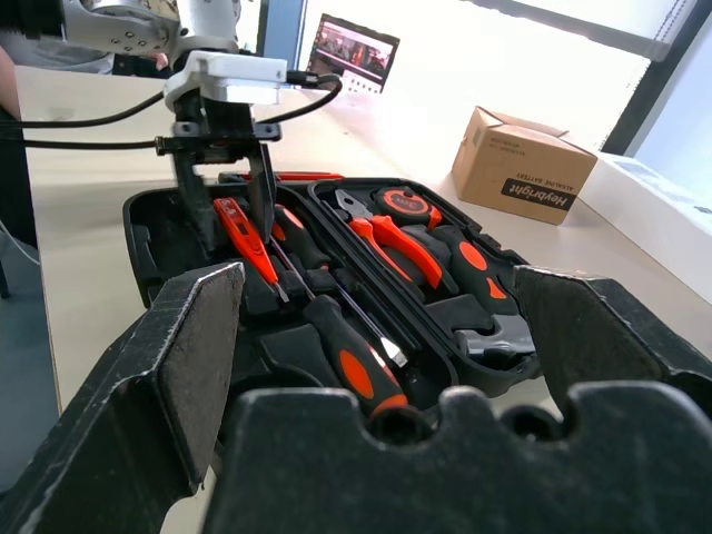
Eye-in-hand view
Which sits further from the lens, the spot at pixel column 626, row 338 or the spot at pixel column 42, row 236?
spot at pixel column 42, row 236
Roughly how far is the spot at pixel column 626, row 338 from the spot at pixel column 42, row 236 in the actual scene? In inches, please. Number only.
14.4
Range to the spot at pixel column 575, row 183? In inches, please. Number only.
19.9
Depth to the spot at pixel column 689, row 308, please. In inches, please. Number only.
17.8
